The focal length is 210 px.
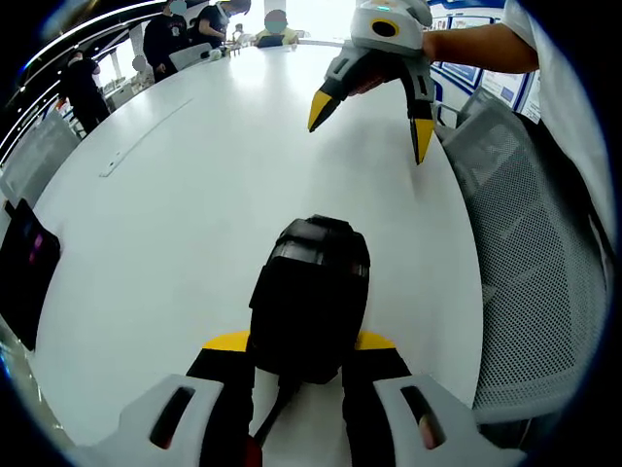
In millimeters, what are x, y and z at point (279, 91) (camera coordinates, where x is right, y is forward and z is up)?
(-60, 380, 328)

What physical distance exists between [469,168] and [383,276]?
266 millimetres

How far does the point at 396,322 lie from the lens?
0.474 feet

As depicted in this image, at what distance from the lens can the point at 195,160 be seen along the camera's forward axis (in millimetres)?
242

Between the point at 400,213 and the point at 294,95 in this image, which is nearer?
the point at 400,213

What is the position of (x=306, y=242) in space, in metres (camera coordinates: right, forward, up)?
(0.000, 0.076, -0.002)

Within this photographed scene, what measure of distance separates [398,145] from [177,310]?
35.4 centimetres

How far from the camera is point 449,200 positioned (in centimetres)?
22.1

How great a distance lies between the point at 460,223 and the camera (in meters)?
0.20

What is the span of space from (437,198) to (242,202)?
0.771 ft

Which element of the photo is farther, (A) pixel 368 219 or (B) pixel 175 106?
(B) pixel 175 106

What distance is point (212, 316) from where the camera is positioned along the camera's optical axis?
0.14 metres

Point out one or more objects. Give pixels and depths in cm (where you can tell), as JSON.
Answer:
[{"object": "mesh chair", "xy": [525, 244]}, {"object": "tape measure", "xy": [311, 297], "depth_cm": 6.9}]

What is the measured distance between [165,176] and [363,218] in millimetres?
258

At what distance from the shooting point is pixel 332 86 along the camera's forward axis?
0.593 ft

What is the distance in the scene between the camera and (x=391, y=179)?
23.1 centimetres

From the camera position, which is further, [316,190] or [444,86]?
[444,86]

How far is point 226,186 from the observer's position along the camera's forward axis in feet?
0.70
